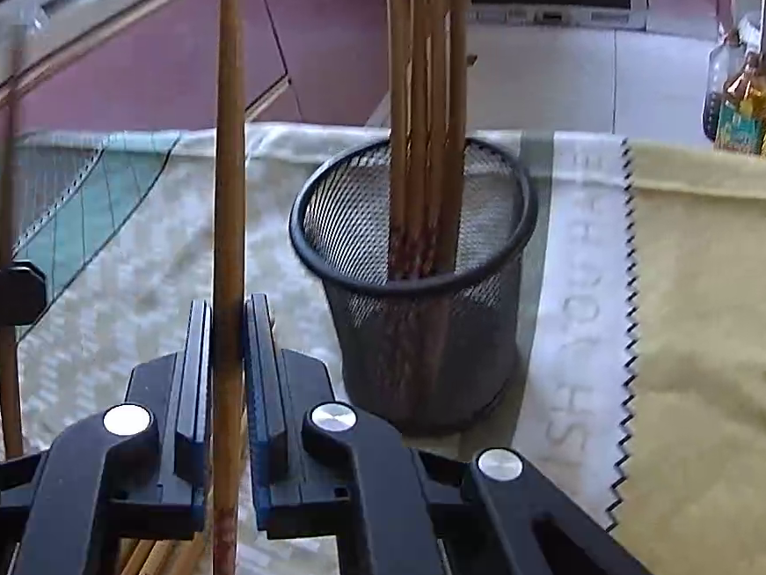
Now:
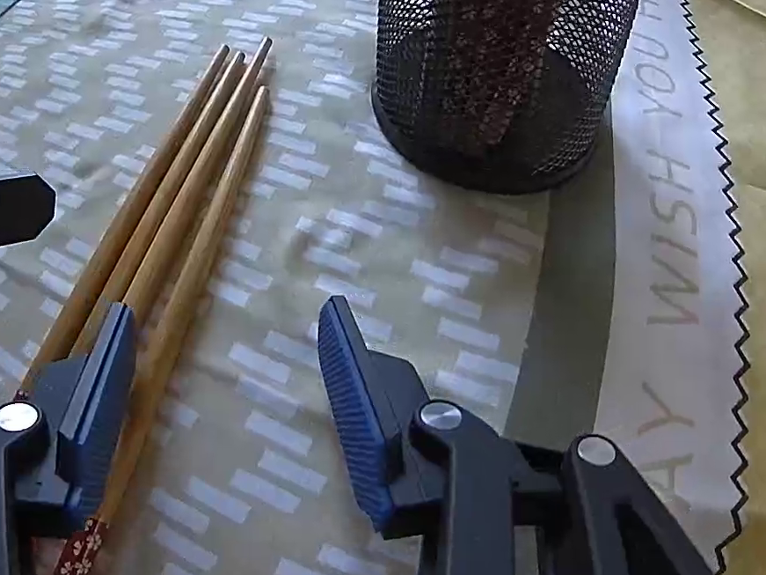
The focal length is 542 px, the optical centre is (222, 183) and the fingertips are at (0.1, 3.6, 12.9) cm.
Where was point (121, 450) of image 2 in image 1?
out of view
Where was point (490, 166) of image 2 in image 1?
[411, 424]
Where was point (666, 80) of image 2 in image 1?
[591, 308]
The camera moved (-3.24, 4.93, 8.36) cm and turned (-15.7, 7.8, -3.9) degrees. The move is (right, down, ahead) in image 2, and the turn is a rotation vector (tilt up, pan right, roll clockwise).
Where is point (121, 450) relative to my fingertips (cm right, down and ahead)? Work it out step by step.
Same point in image 1: out of view, so can't triangulate
Depth ≈ 11.4 cm
Right of the camera ≈ -2.3 cm
Down from the camera ≈ 6.2 cm
Offset = (right, down, depth) - fingertips = (-2.3, 6.2, 11.4) - (0.1, 3.6, 12.9) = (-2.4, 2.6, -1.5) cm
Between the fingers? no
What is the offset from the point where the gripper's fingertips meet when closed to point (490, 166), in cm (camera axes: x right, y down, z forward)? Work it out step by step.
Same point in image 1: (411, 424)
Lens distortion: significant, but it mostly cancels in the depth
Without the rotation = (411, 424) rotated by (15.7, -7.8, 3.9) degrees = (310, 265)
Shift in x = 310 - 490 = -180 px
Pixels from centre = 310 - 222 = 88 px
Depth = (focal length · move right - pixels from centre · move ahead) / shift = (542 · (-3.24) - 88 · 8.36) / (-180) = (-1756.08 - 735.68) / (-180) = -2491.76 / (-180) = 13.8 cm
Right of the camera ≈ 7.4 cm
Down from the camera ≈ -0.5 cm
Offset = (right, down, depth) - fingertips = (7.4, -0.5, 13.8) - (0.1, 3.6, 12.9) = (7.3, -4.1, 0.9) cm
Between the fingers? no
